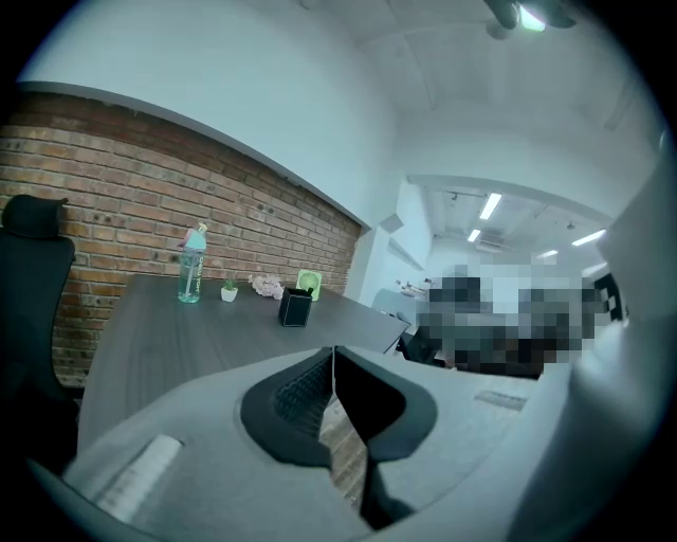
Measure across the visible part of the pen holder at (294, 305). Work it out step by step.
Real size ≈ 10.0 cm
Edges: (281, 305), (309, 310)
Size in pixels = sqrt((309 - 281)^2 + (310 - 305)^2) = 28 px
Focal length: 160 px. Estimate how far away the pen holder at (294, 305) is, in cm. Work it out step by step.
Depth = focal length * real size / size in pixels = 160 * 10.0 / 28 = 57.1 cm
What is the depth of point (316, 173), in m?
0.92
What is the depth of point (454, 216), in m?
3.84
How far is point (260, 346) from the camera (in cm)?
38.1
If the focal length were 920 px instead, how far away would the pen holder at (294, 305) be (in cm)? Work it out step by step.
Depth = focal length * real size / size in pixels = 920 * 10.0 / 28 = 328.6 cm
